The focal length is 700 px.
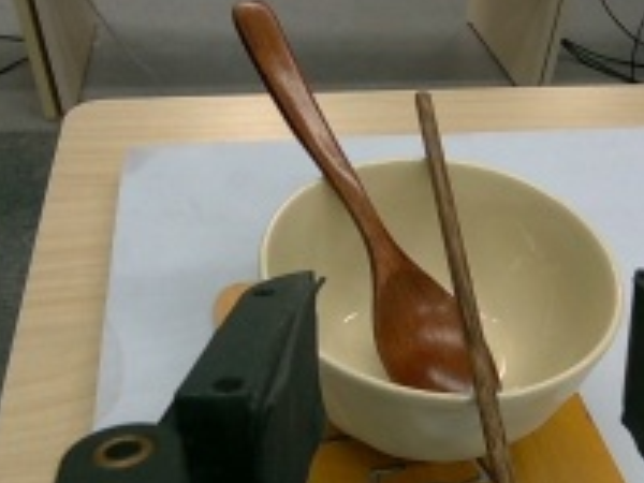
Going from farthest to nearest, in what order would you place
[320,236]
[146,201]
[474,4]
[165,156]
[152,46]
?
1. [474,4]
2. [152,46]
3. [165,156]
4. [146,201]
5. [320,236]

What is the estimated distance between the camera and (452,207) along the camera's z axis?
0.791 ft

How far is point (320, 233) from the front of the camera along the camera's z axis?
26.6 centimetres

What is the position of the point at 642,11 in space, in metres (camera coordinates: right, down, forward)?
(1.090, -0.786, 2.282)

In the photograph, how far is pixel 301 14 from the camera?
91.11 inches

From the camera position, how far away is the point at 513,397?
0.615 ft

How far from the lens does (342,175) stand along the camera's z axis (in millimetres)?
261

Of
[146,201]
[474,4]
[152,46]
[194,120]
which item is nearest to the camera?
[146,201]

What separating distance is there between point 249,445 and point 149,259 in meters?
0.272

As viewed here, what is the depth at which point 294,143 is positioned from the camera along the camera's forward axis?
1.370 feet

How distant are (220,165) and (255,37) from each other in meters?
0.132

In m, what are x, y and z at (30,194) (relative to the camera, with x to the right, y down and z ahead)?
(-0.579, -0.092, 1.502)

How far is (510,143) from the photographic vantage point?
16.67 inches

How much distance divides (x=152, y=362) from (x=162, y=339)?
1.2 centimetres

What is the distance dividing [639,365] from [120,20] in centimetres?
229.9

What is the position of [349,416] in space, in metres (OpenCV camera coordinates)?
(0.009, 0.054, 0.214)

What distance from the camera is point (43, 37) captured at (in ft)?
5.344

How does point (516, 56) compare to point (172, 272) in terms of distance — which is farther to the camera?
point (516, 56)

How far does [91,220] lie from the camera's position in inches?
15.35

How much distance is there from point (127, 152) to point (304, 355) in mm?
337

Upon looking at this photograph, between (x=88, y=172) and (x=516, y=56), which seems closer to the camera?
(x=88, y=172)

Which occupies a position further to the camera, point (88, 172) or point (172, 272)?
point (88, 172)

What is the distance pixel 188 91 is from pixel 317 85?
337mm
